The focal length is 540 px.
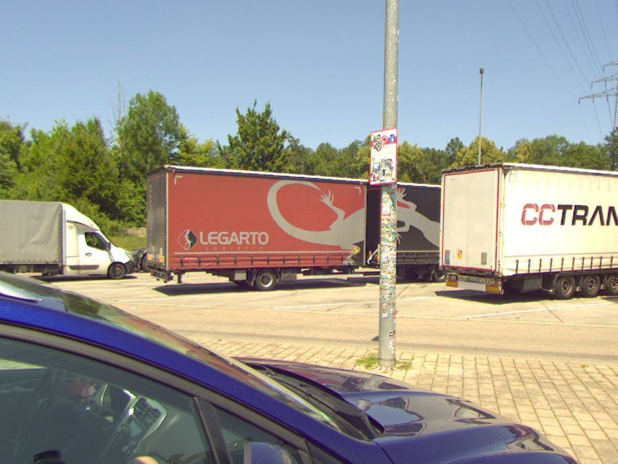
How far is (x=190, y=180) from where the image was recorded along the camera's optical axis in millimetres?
17796

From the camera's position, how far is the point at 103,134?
4595 centimetres

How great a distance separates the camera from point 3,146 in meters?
40.9

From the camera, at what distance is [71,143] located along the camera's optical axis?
3789cm

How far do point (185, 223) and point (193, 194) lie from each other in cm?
92

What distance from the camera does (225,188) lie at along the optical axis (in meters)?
18.4

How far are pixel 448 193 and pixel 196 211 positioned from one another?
26.8 feet

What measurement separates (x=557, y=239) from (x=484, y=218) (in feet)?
9.43

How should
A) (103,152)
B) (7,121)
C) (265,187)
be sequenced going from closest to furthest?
1. (265,187)
2. (103,152)
3. (7,121)

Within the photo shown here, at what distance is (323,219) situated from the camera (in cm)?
2028

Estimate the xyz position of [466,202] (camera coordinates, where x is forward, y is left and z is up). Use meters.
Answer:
(16.81, -4.86, 0.86)

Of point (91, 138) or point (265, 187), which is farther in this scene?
point (91, 138)

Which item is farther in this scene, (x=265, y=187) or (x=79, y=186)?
(x=79, y=186)

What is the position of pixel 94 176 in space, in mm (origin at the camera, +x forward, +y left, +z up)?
(37093, 14431, 3587)

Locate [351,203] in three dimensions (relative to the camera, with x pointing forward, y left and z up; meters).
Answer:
(20.89, -1.62, 1.04)

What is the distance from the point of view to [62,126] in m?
45.6

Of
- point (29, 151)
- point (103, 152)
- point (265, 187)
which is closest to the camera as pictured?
point (265, 187)

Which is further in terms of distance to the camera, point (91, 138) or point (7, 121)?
point (7, 121)

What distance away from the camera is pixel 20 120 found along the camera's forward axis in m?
46.9

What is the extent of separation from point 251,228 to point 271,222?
784mm

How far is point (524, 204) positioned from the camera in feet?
53.5

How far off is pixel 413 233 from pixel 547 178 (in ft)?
21.8

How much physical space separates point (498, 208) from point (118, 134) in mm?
33214
